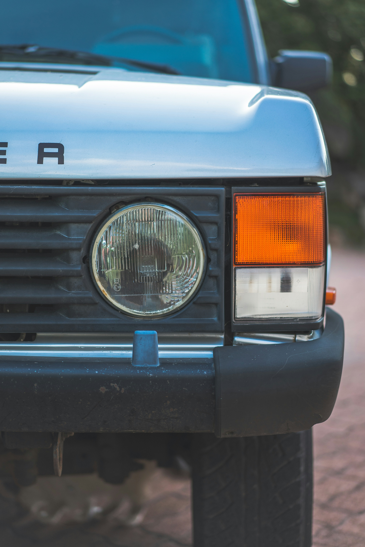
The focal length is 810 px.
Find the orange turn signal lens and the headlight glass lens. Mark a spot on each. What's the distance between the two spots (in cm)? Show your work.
Orange turn signal lens: at (279, 229), depth ≈ 126.2 cm
Headlight glass lens: at (148, 259), depth ≈ 124.9 cm
Offset in the image plane ≈ 21.0 cm
Depth offset = 126.2 - 124.9 = 1.3 cm
Straight-line distance = √(offset in the image plane² + depth offset²) = √(21.0² + 1.3²) = 21.0 cm
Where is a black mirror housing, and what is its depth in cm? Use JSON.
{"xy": [301, 70], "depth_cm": 202.0}
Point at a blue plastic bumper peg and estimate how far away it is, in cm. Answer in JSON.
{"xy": [145, 349], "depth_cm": 122.3}
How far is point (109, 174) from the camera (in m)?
1.233
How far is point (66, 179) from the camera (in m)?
1.231
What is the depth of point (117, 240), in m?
1.245
